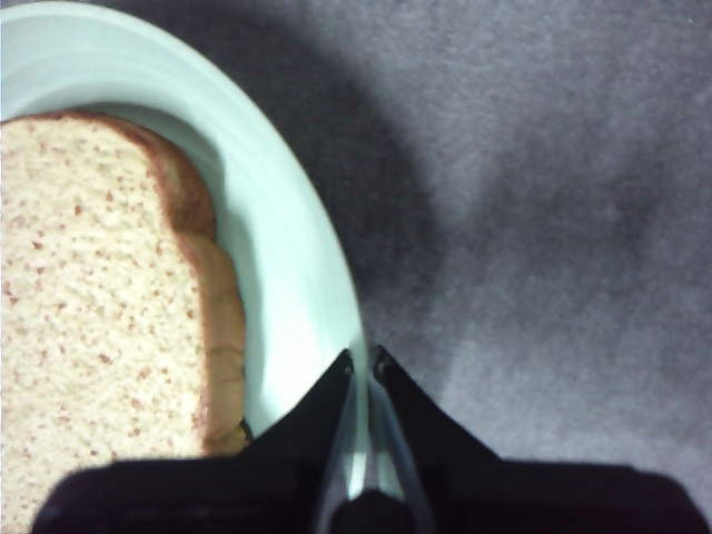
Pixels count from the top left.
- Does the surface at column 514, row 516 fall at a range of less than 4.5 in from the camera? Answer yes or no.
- Yes
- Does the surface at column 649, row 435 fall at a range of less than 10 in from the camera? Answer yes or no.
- Yes
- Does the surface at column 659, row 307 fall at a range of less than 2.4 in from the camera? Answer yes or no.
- No
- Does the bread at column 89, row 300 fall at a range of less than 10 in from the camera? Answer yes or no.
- Yes
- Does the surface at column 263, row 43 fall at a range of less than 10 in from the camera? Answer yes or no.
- Yes
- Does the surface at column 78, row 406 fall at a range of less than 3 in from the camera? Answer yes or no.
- No
